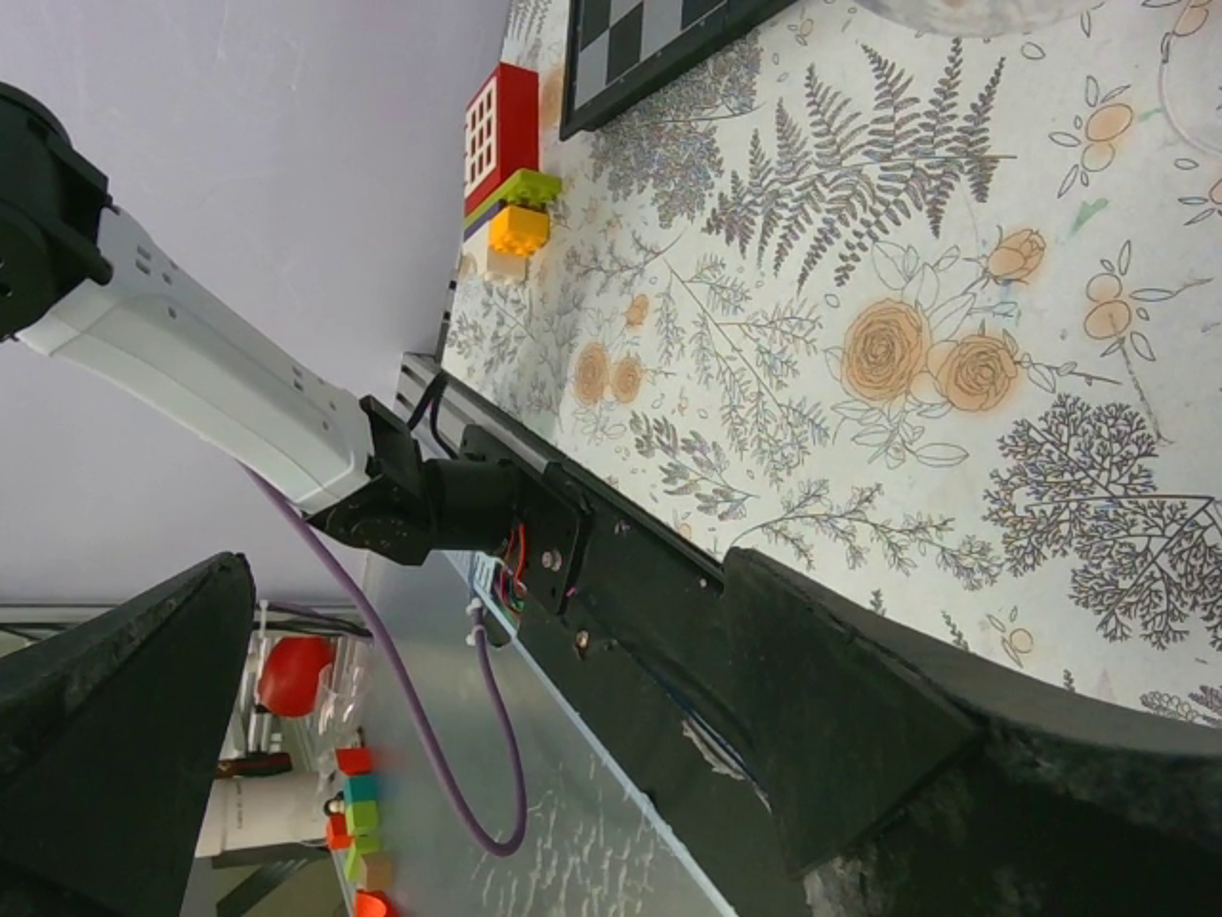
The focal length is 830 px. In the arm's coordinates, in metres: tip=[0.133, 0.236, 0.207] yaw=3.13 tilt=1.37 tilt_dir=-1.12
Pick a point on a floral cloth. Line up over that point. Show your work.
Floral cloth: at (896, 325)
Spot straight below the gripper: (1146, 585)
Gap right in the picture: about -0.070 m
Gap up in the picture: about 0.101 m
Picture right, in the arm's axes = (cos(yaw), sin(yaw)) = (cos(3.13), sin(3.13)) = (-1.000, 0.012)
Picture up, in the arm's axes = (-sin(yaw), cos(yaw)) = (-0.012, -1.000)
Move = gap right * picture right + gap up * picture up = -0.070 * (-1.000, 0.012) + 0.101 * (-0.012, -1.000) = (0.069, -0.102) m
New position = tip + move = (0.133, 0.236) + (0.069, -0.102) = (0.202, 0.134) m
Distance to move = sqrt(0.069^2 + (-0.102)^2) = 0.123 m
Lined up already (within 0.02 m)? 0.123 >= 0.02, so no
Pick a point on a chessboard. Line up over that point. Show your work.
Chessboard: at (636, 39)
Spot straight below the gripper: (1146, 585)
Gap right in the picture: about -0.196 m
Gap up in the picture: about 0.310 m
Picture right, in the arm's axes = (cos(yaw), sin(yaw)) = (cos(3.13), sin(3.13)) = (-1.000, 0.012)
Picture up, in the arm's axes = (-sin(yaw), cos(yaw)) = (-0.012, -1.000)
Move = gap right * picture right + gap up * picture up = -0.196 * (-1.000, 0.012) + 0.310 * (-0.012, -1.000) = (0.192, -0.312) m
New position = tip + move = (0.133, 0.236) + (0.192, -0.312) = (0.325, -0.076) m
Distance to move = sqrt(0.192^2 + (-0.312)^2) = 0.366 m
Lined up already (within 0.02 m)? 0.366 >= 0.02, so no
